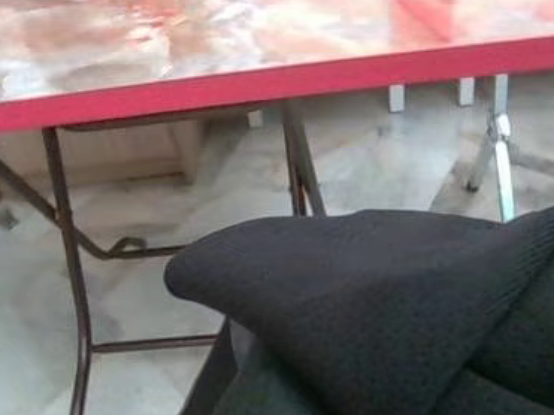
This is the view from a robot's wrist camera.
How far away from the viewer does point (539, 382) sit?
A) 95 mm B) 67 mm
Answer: B
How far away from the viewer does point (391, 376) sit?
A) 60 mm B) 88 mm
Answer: A
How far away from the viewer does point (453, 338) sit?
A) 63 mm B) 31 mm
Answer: A
